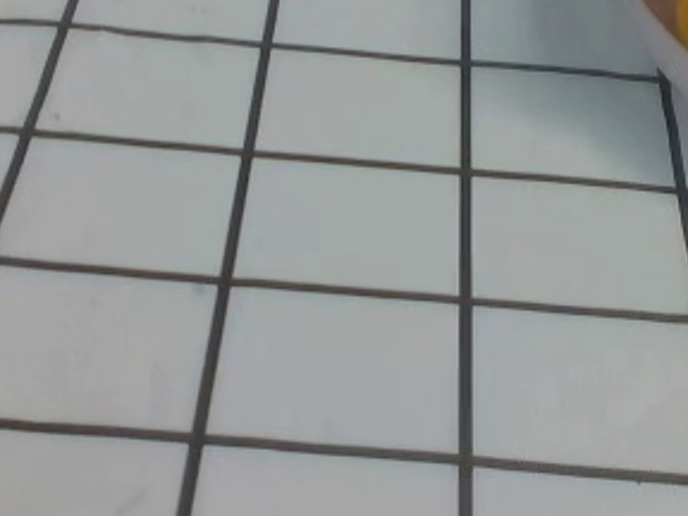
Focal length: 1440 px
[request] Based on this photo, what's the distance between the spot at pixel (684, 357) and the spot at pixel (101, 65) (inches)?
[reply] About 6.0 inches, straight-line.
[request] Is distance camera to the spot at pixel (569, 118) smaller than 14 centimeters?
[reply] no
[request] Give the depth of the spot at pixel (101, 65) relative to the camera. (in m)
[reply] Around 0.344 meters.
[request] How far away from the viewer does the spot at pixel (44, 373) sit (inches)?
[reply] It's 10.9 inches away.
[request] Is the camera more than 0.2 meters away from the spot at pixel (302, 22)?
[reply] yes
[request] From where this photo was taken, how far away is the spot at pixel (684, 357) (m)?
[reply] Roughly 0.286 meters.
